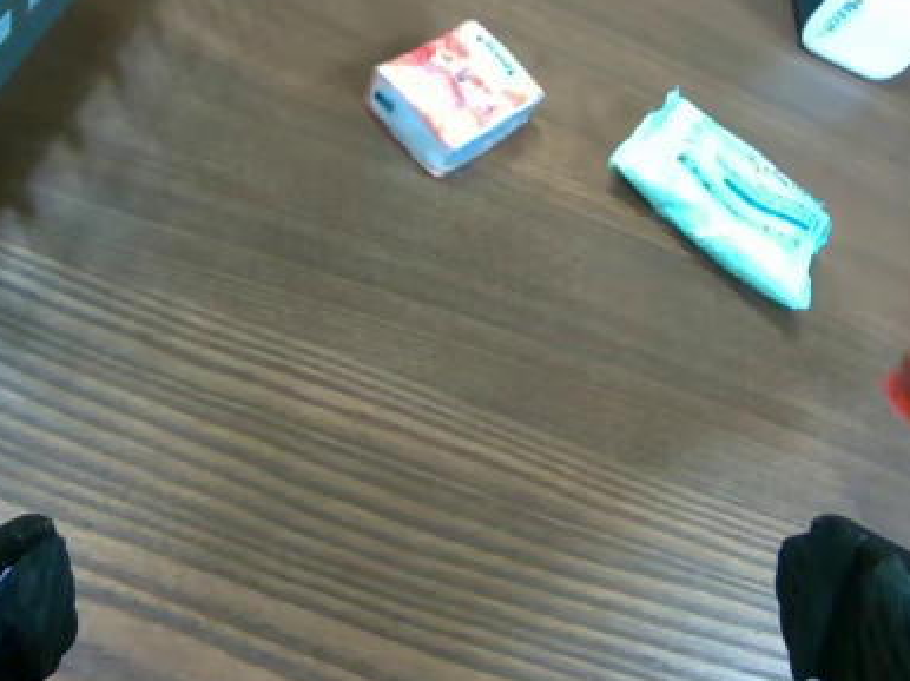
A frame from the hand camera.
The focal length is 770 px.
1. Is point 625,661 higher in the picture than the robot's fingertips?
No.
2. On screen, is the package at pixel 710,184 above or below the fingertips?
The package at pixel 710,184 appears above the fingertips in the picture.
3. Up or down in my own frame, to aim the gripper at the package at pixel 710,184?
In the gripper's own frame, the vertical direction toward the package at pixel 710,184 is down.
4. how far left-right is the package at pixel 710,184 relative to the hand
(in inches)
Something like 5.4 inches to the right.
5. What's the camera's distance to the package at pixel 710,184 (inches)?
The camera is 15.2 inches from the package at pixel 710,184.
